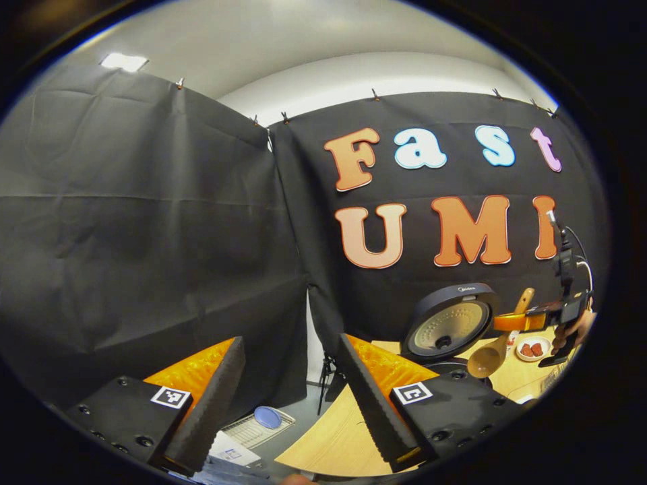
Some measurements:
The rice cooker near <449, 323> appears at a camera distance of 39.3 centimetres.
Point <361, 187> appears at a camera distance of 97.4 centimetres.
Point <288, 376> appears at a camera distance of 102.0 centimetres.
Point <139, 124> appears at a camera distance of 35.3 centimetres.
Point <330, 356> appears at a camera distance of 114.0 centimetres.
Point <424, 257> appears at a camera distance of 84.5 centimetres.
